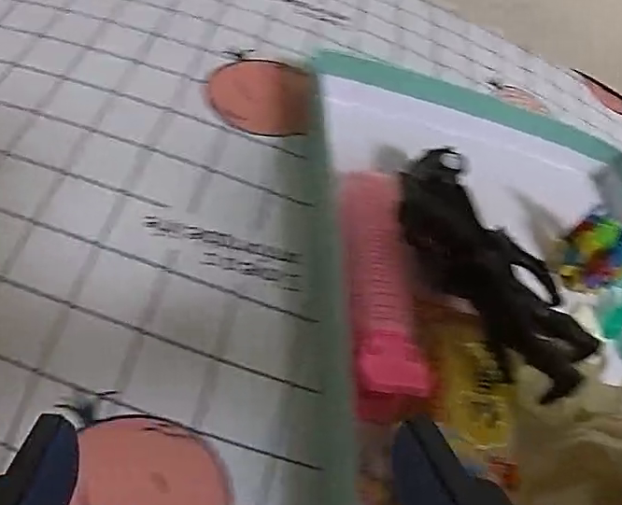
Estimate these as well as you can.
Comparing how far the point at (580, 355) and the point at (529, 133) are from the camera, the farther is the point at (529, 133).
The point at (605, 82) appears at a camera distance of 51.5 centimetres.
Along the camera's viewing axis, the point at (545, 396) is 20.7 centimetres out.
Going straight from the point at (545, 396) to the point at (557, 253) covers 11.3 centimetres.
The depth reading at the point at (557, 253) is 29.7 centimetres.
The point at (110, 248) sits 21.8 centimetres from the camera.
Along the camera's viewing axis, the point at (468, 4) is 48.2 centimetres out.
